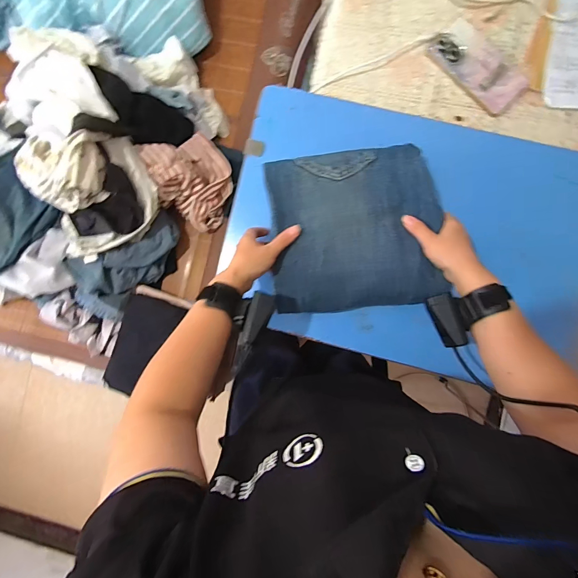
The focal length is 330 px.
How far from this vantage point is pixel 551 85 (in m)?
0.53

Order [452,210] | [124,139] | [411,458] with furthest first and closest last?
1. [124,139]
2. [452,210]
3. [411,458]

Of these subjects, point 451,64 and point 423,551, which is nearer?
point 423,551

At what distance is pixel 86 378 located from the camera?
944 millimetres

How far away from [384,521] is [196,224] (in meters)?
0.81

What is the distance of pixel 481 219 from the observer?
2.065 feet

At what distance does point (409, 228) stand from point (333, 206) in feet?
0.38

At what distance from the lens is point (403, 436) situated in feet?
0.74

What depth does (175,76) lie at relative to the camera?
836 mm

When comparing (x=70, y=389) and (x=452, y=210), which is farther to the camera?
(x=70, y=389)

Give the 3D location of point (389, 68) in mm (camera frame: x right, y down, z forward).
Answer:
(170, -375, 563)

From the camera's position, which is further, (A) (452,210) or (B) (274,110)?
(A) (452,210)

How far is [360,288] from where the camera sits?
1.617 ft

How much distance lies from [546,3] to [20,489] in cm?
222.3

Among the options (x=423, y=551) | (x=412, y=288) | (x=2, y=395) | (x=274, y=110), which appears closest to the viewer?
(x=423, y=551)

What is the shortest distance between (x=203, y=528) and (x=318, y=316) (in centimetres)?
40.0

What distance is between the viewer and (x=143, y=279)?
882mm

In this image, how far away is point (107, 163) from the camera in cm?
68.2

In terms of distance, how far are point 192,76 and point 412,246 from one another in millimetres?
748

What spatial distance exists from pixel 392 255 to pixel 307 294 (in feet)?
0.44

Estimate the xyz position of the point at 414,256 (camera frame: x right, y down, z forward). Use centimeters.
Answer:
(18.0, -4.7, 47.7)

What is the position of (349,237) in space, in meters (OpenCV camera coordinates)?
(0.089, -0.076, 0.488)

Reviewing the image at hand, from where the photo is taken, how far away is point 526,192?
1.888 feet
